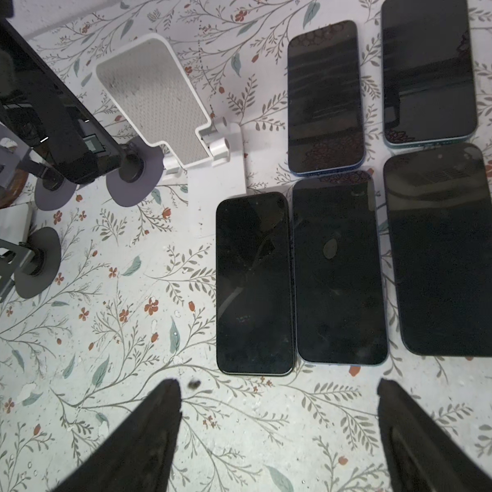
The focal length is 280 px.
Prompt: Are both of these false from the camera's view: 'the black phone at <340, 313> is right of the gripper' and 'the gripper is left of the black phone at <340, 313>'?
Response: no

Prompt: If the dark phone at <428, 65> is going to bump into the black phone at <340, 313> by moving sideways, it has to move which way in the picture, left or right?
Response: left

